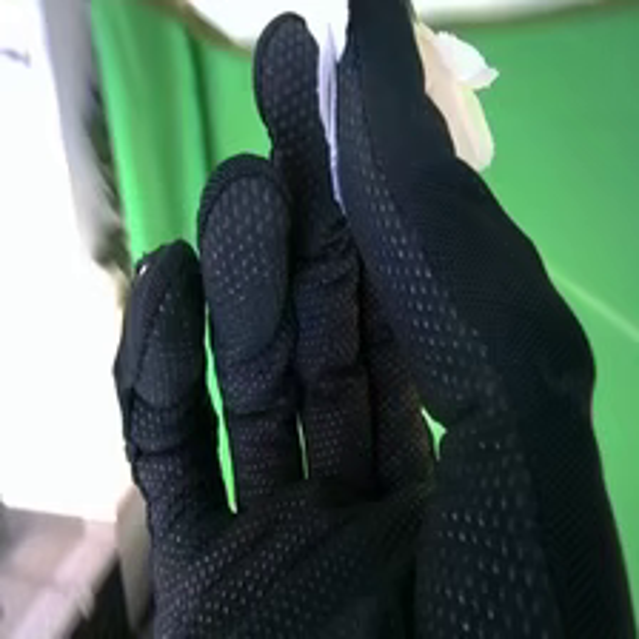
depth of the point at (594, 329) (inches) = 14.1
